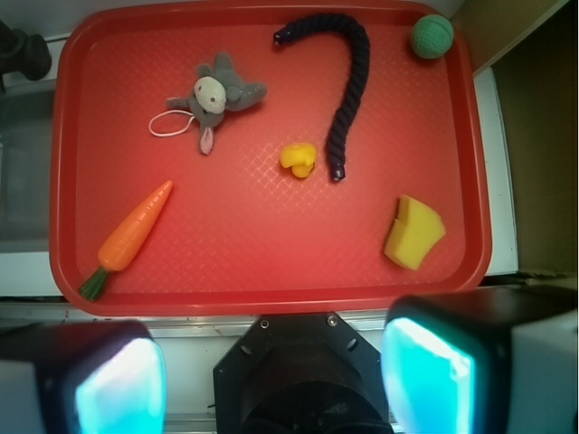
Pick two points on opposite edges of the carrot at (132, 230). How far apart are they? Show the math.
Actual span ~ 12.9 cm
Edges: (83, 297), (170, 181)
Span in pixels = sqrt((170 - 83)**2 + (297 - 181)**2) = 145 px
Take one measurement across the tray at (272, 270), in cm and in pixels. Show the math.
Actual span ~ 41.8 cm
Edges: (52, 157), (482, 157)
Span in pixels = 482 - 52 = 430 px
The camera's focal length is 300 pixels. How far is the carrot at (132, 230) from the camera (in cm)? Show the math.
Depth = focal length * actual span / span in pixels = 300 * 12.9 / 145 = 26.7 cm
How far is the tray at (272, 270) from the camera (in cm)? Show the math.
Depth = focal length * actual span / span in pixels = 300 * 41.8 / 430 = 29.2 cm
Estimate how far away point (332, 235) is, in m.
0.284
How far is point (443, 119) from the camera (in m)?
0.296
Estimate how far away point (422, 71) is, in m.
0.300
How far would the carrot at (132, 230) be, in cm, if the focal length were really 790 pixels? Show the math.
Depth = focal length * actual span / span in pixels = 790 * 12.9 / 145 = 70.3 cm
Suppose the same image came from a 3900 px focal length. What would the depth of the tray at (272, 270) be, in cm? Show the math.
Depth = focal length * actual span / span in pixels = 3900 * 41.8 / 430 = 379.1 cm
